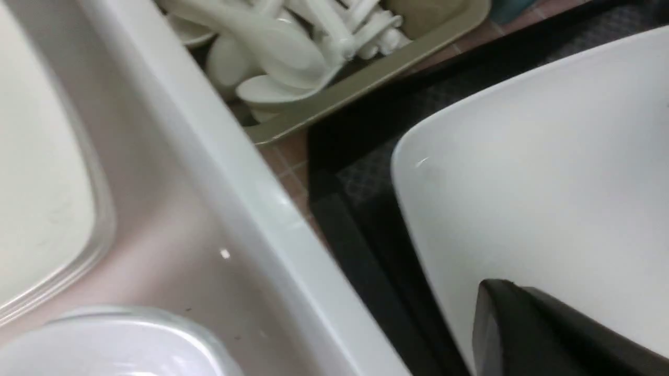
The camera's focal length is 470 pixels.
**please estimate depth for the spot at (x=442, y=327)
Report lengths in inches.**
13.1 inches

**I want the one farther from the camera, the spot at (x=205, y=212) or the spot at (x=14, y=315).**
the spot at (x=205, y=212)

**How far from the camera would you say the spot at (x=624, y=324) is, in inches?**
14.0 inches

**Where along the depth axis is the spot at (x=193, y=317), counting from the camera, in inches?**
12.8 inches

**How long would a straight line from the spot at (x=83, y=139) to the spot at (x=205, y=212) be, in inches?**
3.6 inches

**Find the distance between the spot at (x=448, y=15) and the camera. Report lengths in inches.**
13.3 inches

